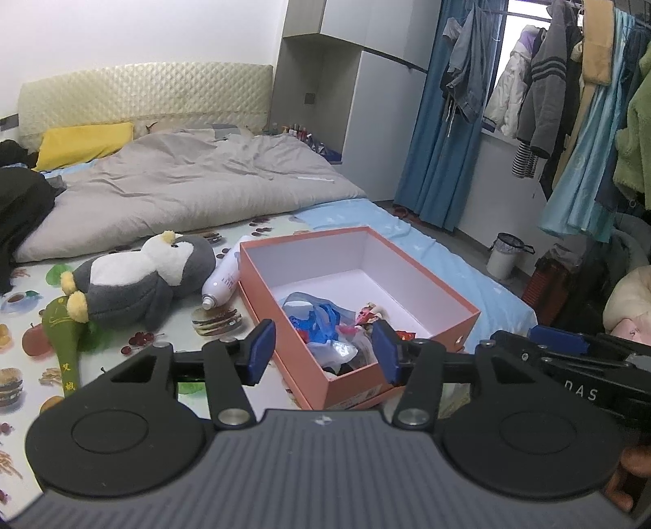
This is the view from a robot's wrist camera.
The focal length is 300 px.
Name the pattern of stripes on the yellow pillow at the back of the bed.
No stripes; it's plain yellow.
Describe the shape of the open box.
The open box is rectangular.
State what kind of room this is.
A bedroom.
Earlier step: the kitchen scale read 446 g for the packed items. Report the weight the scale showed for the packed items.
The scale showed 446 g for the packed items.
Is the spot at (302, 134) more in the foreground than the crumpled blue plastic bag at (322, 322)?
No.
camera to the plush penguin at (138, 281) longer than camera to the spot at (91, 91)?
No.
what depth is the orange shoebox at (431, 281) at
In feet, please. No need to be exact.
2 ft.
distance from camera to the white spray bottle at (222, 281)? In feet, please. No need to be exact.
2 ft.
